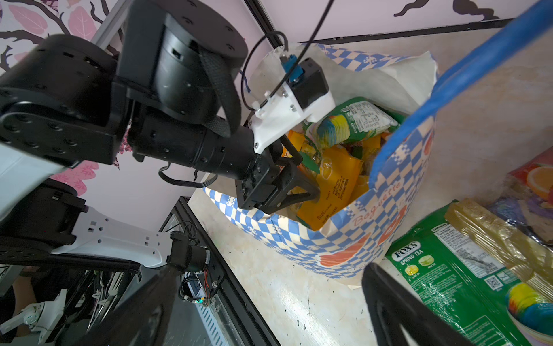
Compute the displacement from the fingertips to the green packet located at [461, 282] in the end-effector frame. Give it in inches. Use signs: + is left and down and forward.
-9.6, 5.8, 3.9
